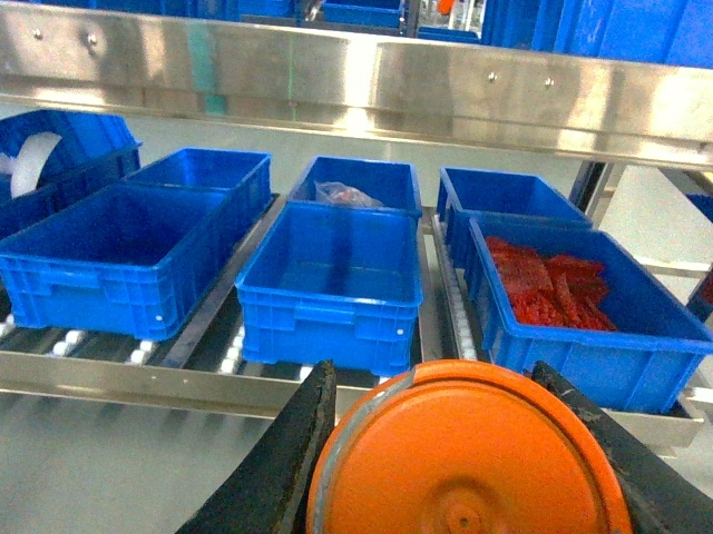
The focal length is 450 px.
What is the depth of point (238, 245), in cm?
126.6
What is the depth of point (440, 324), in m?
0.996
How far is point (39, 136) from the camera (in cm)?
108.9
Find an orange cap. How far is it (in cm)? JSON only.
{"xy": [467, 462], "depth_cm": 6.5}
